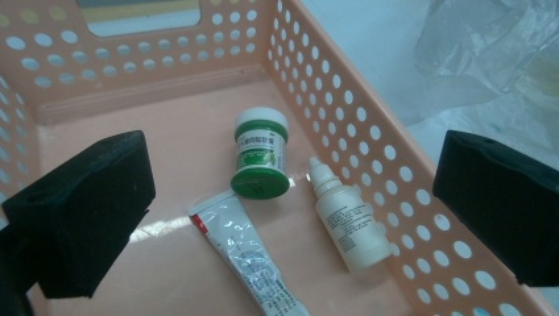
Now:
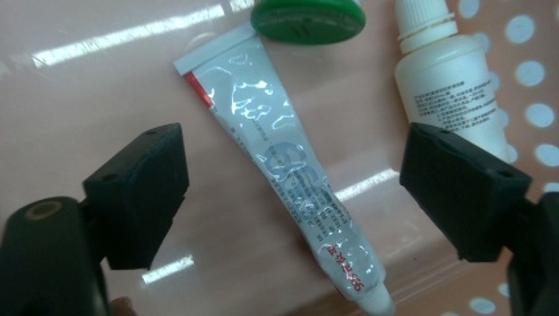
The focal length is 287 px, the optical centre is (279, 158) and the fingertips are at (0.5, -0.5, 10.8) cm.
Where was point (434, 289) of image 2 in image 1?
out of view
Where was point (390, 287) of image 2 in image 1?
out of view
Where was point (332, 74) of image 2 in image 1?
[281, 214]
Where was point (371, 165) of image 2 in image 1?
[313, 273]
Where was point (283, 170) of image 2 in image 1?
[249, 267]
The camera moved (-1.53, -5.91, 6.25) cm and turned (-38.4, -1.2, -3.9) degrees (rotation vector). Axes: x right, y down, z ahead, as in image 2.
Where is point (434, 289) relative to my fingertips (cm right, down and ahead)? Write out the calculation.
Same point in image 1: out of view, so can't triangulate
Depth by eye ≈ 13.4 cm
Right of the camera = (x - centre x) · depth / focal length = (434 - 279) · 13.4 / 287 = 7.2 cm
Down from the camera = (y - centre y) · depth / focal length = (289 - 158) · 13.4 / 287 = 6.1 cm
From the fingertips = (right, down, depth) - fingertips = (7.2, 6.1, 13.4) - (0.5, -0.5, 10.8) = (6.7, 6.6, 2.6) cm
Would the fingertips close on that exact spot? no
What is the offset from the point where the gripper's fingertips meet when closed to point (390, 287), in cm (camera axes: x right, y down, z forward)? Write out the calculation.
Same point in image 1: out of view, so can't triangulate
Depth by eye ≈ 13.5 cm
Right of the camera = (x - centre x) · depth / focal length = (390 - 279) · 13.5 / 287 = 5.2 cm
Down from the camera = (y - centre y) · depth / focal length = (287 - 158) · 13.5 / 287 = 6.1 cm
From the fingertips = (right, down, depth) - fingertips = (5.2, 6.1, 13.5) - (0.5, -0.5, 10.8) = (4.7, 6.6, 2.7) cm
Would the fingertips close on that exact spot? no
